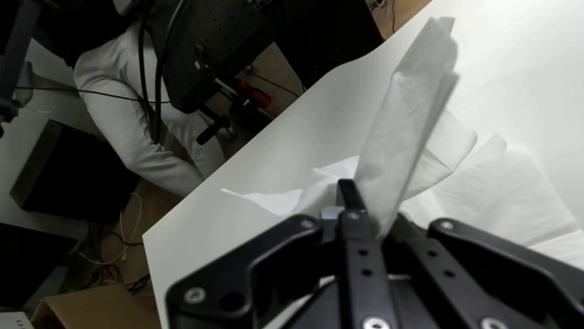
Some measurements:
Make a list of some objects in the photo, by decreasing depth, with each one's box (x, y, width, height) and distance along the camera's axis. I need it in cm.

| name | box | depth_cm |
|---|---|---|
| black box | [10, 120, 129, 104] | 172.7 |
| black box | [0, 223, 77, 85] | 172.0 |
| cardboard box | [31, 285, 129, 44] | 128.2 |

